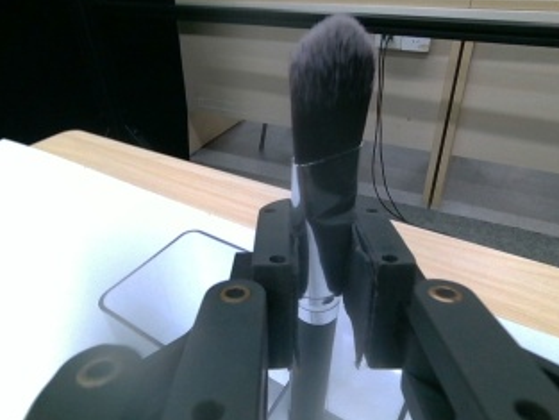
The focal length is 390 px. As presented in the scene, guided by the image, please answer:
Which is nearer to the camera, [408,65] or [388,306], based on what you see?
[388,306]

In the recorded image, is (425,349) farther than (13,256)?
No

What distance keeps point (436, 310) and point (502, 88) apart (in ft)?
4.33

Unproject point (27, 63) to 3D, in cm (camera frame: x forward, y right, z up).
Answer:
(113.6, -73.7, 42.9)

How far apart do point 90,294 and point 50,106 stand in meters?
1.17

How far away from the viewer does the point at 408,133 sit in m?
1.35

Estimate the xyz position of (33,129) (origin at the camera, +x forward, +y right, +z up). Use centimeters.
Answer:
(120.9, -76.7, 25.1)

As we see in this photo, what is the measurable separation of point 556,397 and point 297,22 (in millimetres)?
1051

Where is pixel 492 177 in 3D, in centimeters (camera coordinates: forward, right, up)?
(162.6, 90.3, 13.7)

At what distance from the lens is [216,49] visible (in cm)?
153.3

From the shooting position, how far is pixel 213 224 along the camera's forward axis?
1.230 feet

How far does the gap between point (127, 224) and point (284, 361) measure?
33.4 cm

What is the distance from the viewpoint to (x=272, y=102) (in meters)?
1.54

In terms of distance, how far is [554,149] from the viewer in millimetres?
1165

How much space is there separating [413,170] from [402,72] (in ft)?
1.52

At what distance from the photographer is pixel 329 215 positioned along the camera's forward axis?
0.08 m

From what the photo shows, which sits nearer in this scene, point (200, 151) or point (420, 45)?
point (420, 45)

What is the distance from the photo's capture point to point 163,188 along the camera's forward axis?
47.3 cm

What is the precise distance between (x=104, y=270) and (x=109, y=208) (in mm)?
97

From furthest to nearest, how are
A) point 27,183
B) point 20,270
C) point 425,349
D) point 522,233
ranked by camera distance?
point 522,233 > point 27,183 > point 20,270 > point 425,349

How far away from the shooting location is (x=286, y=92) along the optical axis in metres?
1.49

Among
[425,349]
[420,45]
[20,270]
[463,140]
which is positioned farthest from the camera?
[463,140]

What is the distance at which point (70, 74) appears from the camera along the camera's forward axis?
1267 millimetres
